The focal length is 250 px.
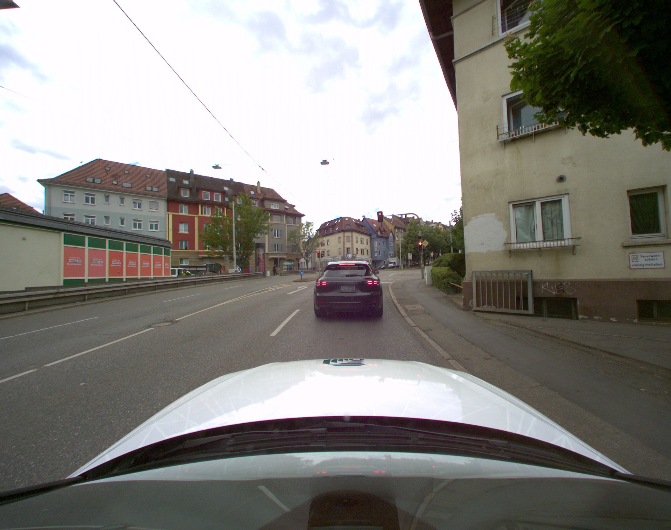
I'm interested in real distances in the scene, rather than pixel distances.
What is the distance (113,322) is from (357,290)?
7.00 meters

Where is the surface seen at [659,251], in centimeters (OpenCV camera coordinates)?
(675, -25, 531)

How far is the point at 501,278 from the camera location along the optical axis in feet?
22.5

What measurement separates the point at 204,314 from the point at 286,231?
51.1 metres

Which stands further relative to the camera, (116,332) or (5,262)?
(5,262)

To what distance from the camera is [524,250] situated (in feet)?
21.8

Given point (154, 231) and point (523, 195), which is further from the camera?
point (154, 231)

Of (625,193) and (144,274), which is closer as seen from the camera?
(625,193)

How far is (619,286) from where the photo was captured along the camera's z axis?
559 cm

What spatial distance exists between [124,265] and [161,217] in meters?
33.9

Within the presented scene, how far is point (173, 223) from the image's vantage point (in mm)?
44659

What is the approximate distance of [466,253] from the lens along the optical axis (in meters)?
7.42

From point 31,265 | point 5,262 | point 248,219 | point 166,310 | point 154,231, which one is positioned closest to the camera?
point 166,310

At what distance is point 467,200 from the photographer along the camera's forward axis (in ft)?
24.4

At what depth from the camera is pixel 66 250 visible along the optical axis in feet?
40.2

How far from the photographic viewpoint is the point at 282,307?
29.3 ft

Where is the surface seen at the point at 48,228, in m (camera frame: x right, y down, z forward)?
(-13.42, -1.57, 11.55)

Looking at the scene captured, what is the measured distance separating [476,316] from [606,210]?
3.72 metres

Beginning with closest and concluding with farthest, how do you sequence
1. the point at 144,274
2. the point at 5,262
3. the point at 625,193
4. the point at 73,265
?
the point at 625,193 < the point at 5,262 < the point at 73,265 < the point at 144,274

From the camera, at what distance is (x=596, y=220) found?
19.3 ft

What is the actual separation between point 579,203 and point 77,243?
20318 mm

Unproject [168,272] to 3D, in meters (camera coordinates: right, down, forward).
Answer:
(-13.62, 0.74, 19.87)

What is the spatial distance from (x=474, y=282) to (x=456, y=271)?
129 inches
